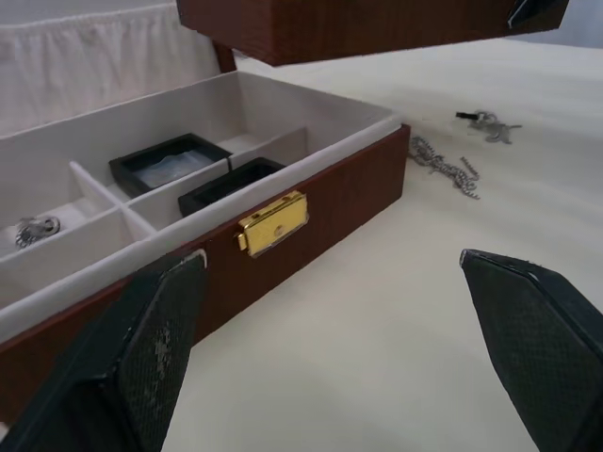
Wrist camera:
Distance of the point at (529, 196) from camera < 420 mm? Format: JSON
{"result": true}
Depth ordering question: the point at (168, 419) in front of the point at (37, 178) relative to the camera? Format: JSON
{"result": true}
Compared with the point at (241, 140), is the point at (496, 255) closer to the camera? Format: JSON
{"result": true}
